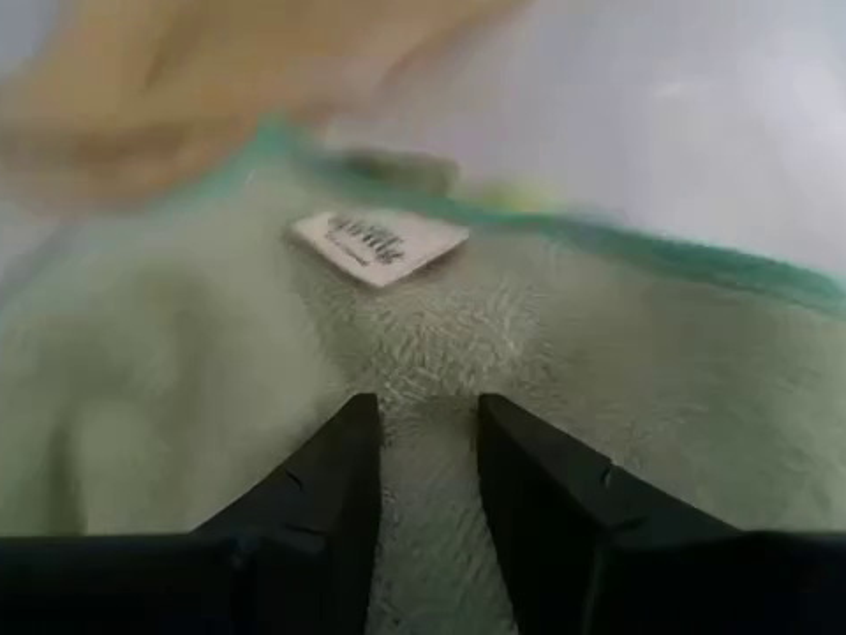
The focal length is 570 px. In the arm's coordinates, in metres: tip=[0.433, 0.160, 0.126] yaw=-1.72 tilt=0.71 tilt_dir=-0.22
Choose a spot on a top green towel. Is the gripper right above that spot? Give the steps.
Top green towel: pixel (388, 336)
Where the gripper would land: (432, 418)
Error right in the picture ~ -0.008 m
Error up in the picture ~ 0.017 m
Picture right, in the arm's axes = (cos(yaw), sin(yaw)) = (cos(-1.72), sin(-1.72)) = (-0.149, -0.989)
Picture up, in the arm's axes = (-sin(yaw), cos(yaw)) = (0.989, -0.149)
Move = error right * picture right + error up * picture up = -0.008 * (-0.149, -0.989) + 0.017 * (0.989, -0.149) = (0.018, 0.005) m
Target = tip + move = (0.433, 0.160) + (0.018, 0.005) = (0.451, 0.165) m
Length of the move = sqrt(0.018**2 + 0.005**2) = 0.019 m
Lined up (within 0.02 m)? 0.019 < 0.02, so yes
